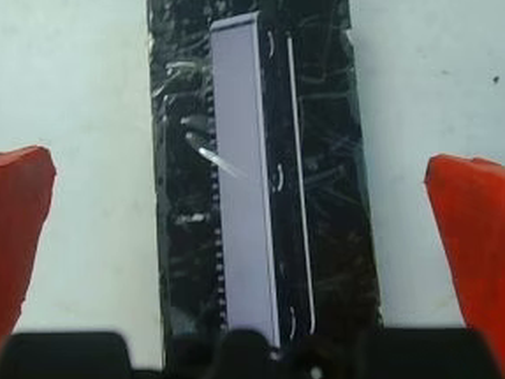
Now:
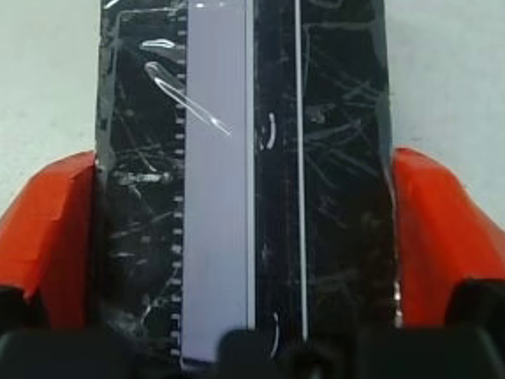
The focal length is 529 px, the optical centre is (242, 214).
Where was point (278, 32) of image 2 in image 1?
moved
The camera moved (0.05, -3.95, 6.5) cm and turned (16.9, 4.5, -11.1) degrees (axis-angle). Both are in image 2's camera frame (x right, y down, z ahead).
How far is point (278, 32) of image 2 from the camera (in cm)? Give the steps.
Match in image 1: it moved, so can't triangulate
Estimated depth ≈ 11.4 cm
